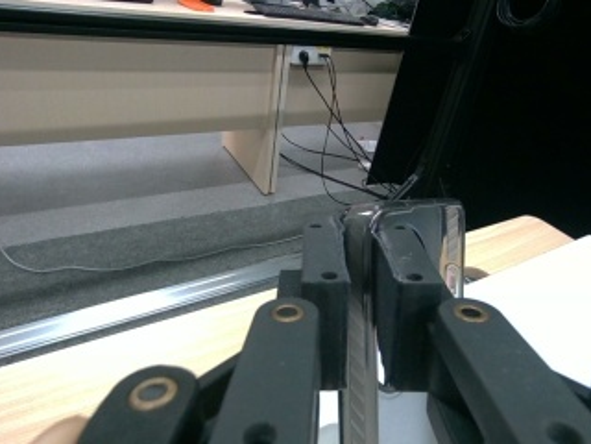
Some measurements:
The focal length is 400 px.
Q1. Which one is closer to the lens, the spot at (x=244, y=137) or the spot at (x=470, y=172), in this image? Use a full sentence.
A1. In the depth comparison of the spot at (x=244, y=137) and the spot at (x=470, y=172), the closer one is the spot at (x=470, y=172).

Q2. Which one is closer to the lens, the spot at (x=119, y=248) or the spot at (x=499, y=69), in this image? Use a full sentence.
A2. In the depth comparison of the spot at (x=119, y=248) and the spot at (x=499, y=69), the closer one is the spot at (x=499, y=69).

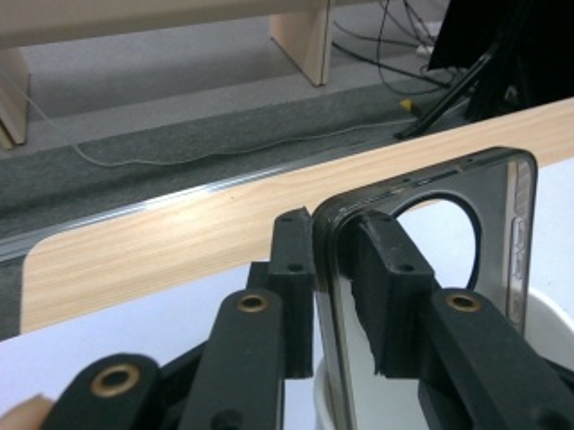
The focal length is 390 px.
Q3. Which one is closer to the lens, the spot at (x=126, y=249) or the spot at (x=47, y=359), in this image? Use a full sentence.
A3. In the depth comparison of the spot at (x=126, y=249) and the spot at (x=47, y=359), the closer one is the spot at (x=47, y=359).

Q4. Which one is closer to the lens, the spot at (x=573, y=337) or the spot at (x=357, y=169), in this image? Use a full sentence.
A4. In the depth comparison of the spot at (x=573, y=337) and the spot at (x=357, y=169), the closer one is the spot at (x=573, y=337).

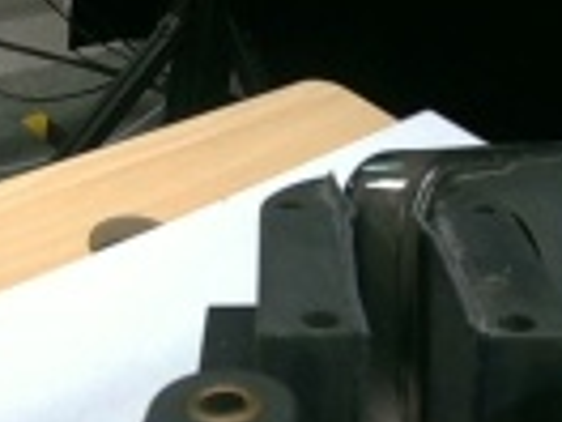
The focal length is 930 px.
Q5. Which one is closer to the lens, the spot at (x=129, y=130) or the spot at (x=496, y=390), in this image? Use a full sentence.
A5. In the depth comparison of the spot at (x=129, y=130) and the spot at (x=496, y=390), the closer one is the spot at (x=496, y=390).

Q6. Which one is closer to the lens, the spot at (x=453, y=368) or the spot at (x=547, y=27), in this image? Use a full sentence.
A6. In the depth comparison of the spot at (x=453, y=368) and the spot at (x=547, y=27), the closer one is the spot at (x=453, y=368).

